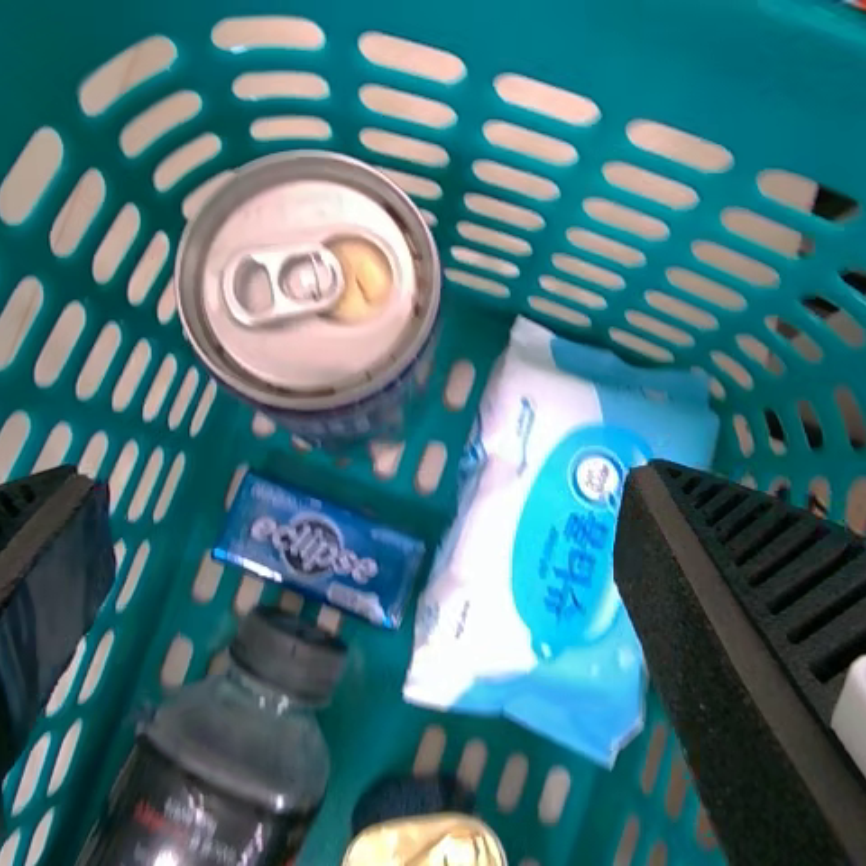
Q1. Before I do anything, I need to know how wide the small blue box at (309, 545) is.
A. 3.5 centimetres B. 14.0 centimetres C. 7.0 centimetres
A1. A

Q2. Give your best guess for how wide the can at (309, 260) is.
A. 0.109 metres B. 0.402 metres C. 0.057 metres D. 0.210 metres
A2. C

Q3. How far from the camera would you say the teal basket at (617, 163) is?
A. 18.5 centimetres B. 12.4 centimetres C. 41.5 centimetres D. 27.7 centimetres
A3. A

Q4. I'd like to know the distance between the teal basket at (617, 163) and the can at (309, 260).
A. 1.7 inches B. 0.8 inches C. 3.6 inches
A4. C

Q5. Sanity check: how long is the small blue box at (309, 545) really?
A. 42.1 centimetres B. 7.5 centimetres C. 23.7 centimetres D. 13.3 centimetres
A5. B

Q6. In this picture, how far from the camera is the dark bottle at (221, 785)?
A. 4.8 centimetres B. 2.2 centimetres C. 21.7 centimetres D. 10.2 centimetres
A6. C

